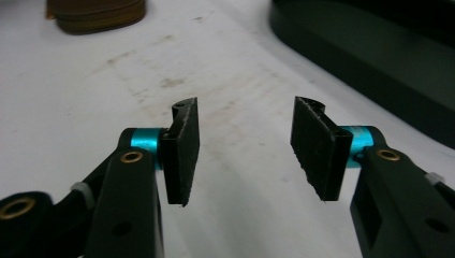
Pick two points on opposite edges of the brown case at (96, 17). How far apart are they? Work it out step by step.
Actual span ≈ 12.3 cm
Edges: (48, 17), (142, 17)
Span in pixels = 142 - 48 = 94 px
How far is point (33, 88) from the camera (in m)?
0.219
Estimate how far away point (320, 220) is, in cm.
14.6
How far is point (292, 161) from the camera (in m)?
0.171
